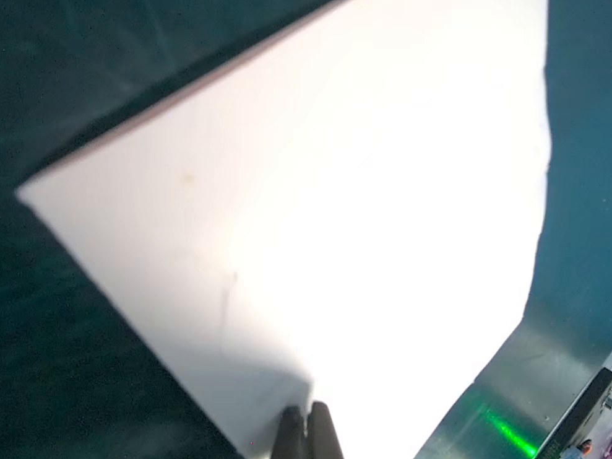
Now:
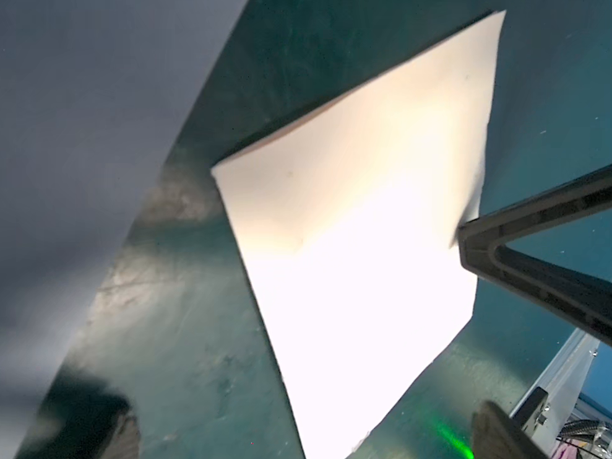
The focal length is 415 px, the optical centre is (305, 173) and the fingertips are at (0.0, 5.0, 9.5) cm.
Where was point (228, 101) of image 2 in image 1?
[20, 55]
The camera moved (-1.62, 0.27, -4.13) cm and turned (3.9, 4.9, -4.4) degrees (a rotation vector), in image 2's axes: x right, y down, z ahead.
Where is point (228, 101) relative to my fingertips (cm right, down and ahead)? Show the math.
Same point in image 1: (20, 55)
Lens distortion: small
Corrected for the turn = (20, 55) rotated by (-3.9, -4.9, 4.4) degrees = (-20, 55)
Shift in x = -20 − 228 = -248 px
Pixels from centre = -20 − 305 = -325 px
Depth = (focal length × move right − pixels from centre × move ahead) / shift = (415 × (-1.62) − (-325) × (-4.13)) / (-248) = (-672.3 − 1342.25) / (-248) = -2014.55 / (-248) = 8.1 cm
Right of the camera = (x − centre x) × depth / focal length = (228 − 305) × 8.1 / 415 = -1.5 cm
Down from the camera = (y − centre y) × depth / focal length = (101 − 173) × 8.1 / 415 = -1.4 cm
Offset = (right, down, depth) − fingertips = (-1.5, -1.4, 8.1) − (0.0, 5.0, 9.5) = (-1.5, -6.4, -1.4) cm
If I closed now, would that point be between the fingertips? no
